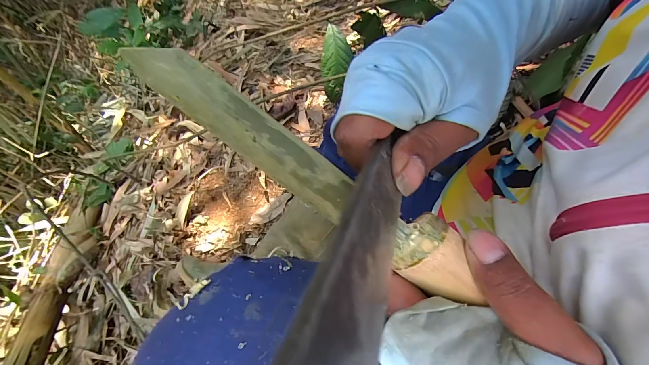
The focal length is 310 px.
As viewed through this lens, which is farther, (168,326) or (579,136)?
(579,136)

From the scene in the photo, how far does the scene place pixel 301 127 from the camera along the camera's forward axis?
808mm

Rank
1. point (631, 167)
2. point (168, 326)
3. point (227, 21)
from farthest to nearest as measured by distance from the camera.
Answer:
point (227, 21) > point (168, 326) > point (631, 167)

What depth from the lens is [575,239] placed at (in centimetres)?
15.5

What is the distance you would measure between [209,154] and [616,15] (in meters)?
0.871

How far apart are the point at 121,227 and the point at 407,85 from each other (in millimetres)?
948

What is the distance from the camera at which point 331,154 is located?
54.1 centimetres

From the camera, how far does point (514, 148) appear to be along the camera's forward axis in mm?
250

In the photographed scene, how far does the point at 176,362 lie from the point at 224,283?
4.2 centimetres

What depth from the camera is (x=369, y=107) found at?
14.3 centimetres

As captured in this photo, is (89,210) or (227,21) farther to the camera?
(227,21)

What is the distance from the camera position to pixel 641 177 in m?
0.137

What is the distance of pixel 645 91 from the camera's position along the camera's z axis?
16.7cm

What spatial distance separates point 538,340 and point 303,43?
110.4cm

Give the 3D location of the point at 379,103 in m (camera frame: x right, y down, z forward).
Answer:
(0.026, -0.037, 0.144)

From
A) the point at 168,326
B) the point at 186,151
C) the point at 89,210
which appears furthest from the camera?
the point at 89,210

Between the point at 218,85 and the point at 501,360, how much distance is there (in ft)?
0.557

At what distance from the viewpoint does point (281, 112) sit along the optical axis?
32.97 inches

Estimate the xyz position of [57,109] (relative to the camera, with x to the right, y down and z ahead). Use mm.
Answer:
(-1889, -519, 2197)

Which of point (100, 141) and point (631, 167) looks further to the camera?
point (100, 141)

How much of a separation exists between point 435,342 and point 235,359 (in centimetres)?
9.2

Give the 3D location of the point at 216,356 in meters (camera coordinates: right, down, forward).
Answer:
(-0.051, 0.082, 0.146)

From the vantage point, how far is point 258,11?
1.309 metres
